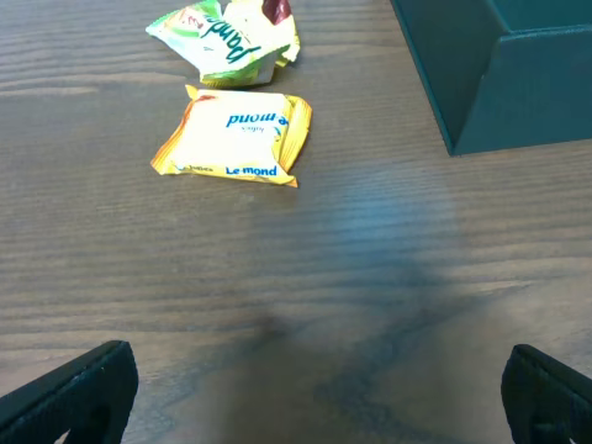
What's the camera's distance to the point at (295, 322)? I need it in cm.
The depth is 18.9 centimeters.
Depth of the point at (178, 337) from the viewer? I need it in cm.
It's roughly 19.0 centimeters from the lens.
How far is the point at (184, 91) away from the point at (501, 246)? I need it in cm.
Around 22.1 centimeters, point to point.
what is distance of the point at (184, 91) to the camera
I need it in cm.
Roughly 27.6 centimeters.
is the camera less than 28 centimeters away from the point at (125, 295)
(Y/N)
Y
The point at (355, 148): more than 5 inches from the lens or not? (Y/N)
Y
